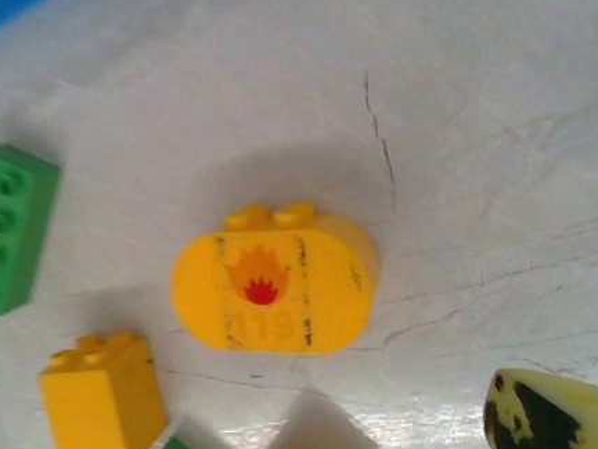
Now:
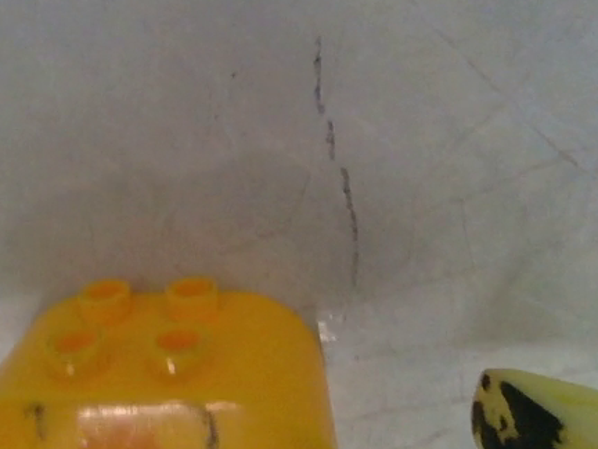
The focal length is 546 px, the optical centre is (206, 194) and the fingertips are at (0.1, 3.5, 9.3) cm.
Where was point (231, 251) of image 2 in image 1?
[324, 189]
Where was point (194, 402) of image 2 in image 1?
[295, 234]
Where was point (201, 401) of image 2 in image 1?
[298, 233]
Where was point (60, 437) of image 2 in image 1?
[229, 254]
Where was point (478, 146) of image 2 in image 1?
[458, 125]
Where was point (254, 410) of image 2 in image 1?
[324, 238]
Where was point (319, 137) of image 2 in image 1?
[368, 124]
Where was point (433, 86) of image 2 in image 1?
[430, 94]
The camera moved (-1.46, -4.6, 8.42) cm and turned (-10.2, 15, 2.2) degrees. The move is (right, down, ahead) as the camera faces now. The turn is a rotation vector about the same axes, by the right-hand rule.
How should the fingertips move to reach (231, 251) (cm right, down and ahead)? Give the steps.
Match in image 1: (324, 189)
Lens distortion: small
With the camera's turn undone = (324, 189) rotated by (10.2, -15, -2.2) degrees = (178, 89)
Parallax in y = 89 - 251 = -162 px
Pixels from centre = 89 - 194 = -105 px
Depth = (focal length × move down - pixels from centre × move ahead) / parallax = (546 × (-4.6) - (-105) × 8.42) / (-162) = (-2511.6 - (-884.1)) / (-162) = -1627.5 / (-162) = 10.0 cm
Right of the camera = (x - centre x) × depth / focal length = (231 - 206) × 10.0 / 546 = 0.5 cm
Down from the camera = (y - centre y) × depth / focal length = (251 - 194) × 10.0 / 546 = 1.0 cm
Offset = (right, down, depth) - fingertips = (0.5, 1.0, 10.0) - (0.1, 3.5, 9.3) = (0.4, -2.5, 0.7) cm
Is that point where the fingertips would close? no
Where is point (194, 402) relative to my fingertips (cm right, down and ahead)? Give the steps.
Match in image 1: (295, 234)
Lens distortion: small
With the camera's turn undone = (295, 234) rotated by (10.2, -15, -2.2) degrees = (150, 135)
Parallax in y = 135 - 402 = -267 px
Pixels from centre = 135 - 194 = -59 px
Depth = (focal length × move down - pixels from centre × move ahead) / parallax = (546 × (-4.6) - (-59) × 8.42) / (-267) = (-2511.6 - (-496.78)) / (-267) = -2014.82 / (-267) = 7.5 cm
Right of the camera = (x - centre x) × depth / focal length = (194 - 206) × 7.5 / 546 = -0.2 cm
Down from the camera = (y - centre y) × depth / focal length = (402 - 194) × 7.5 / 546 = 2.9 cm
Offset = (right, down, depth) - fingertips = (-0.2, 2.9, 7.5) - (0.1, 3.5, 9.3) = (-0.3, -0.6, -1.8) cm
Is that point where the fingertips would close? maybe
